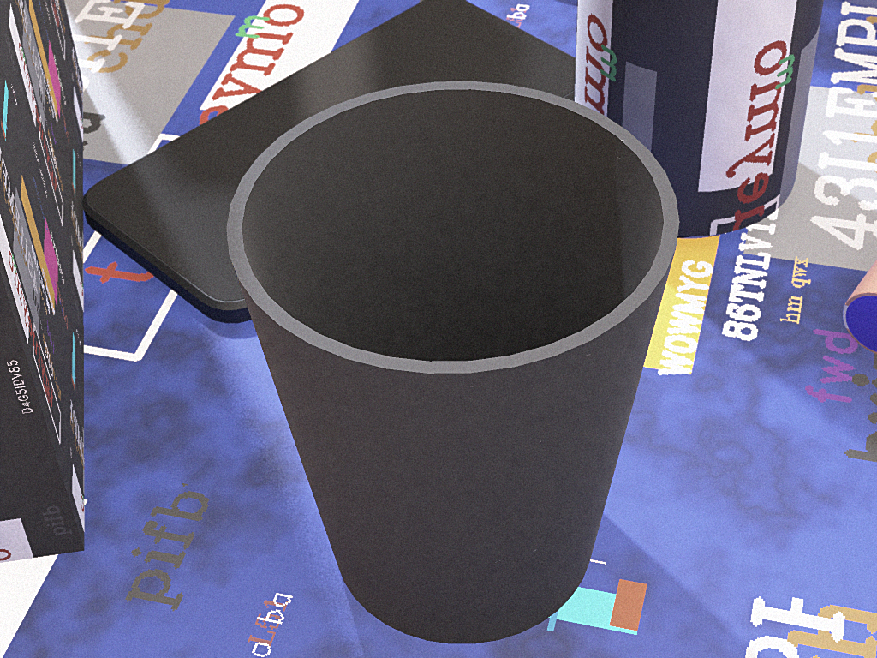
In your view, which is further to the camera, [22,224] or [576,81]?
[576,81]

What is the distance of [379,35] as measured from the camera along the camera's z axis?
0.522 metres

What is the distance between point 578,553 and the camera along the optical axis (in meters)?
0.352

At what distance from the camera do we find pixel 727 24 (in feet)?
1.311

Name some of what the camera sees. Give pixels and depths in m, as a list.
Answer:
- cup (448, 275): 0.369 m

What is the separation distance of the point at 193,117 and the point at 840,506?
24.1 centimetres

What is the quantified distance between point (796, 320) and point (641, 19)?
93 millimetres

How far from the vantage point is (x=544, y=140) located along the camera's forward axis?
0.342 m

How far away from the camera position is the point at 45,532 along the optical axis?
1.228 ft

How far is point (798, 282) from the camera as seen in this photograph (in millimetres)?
442

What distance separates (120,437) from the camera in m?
0.408

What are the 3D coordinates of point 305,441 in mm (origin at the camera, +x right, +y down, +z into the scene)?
(-27, 23, 323)

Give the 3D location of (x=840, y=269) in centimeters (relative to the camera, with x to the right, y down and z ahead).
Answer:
(11.3, -1.7, 44.5)

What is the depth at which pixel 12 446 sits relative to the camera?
35.3 cm

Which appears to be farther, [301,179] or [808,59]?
[808,59]

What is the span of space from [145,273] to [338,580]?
0.412 ft

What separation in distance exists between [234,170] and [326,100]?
0.043 metres

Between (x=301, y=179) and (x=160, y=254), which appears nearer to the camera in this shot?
(x=301, y=179)
